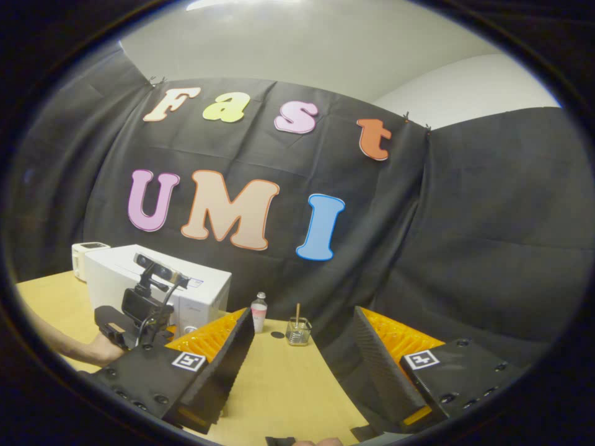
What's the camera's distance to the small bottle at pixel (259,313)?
Approx. 73.2 cm.
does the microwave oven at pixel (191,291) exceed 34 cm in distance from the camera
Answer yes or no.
Yes.
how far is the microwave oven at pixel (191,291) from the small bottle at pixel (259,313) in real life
Approx. 36.3 cm.
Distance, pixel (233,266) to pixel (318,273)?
Approx. 41.4 cm.
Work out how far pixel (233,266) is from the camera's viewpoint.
Approx. 86.1 cm.
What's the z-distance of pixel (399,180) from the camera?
Approx. 97.6 cm.
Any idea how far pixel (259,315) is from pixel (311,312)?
Approx. 31.9 cm.
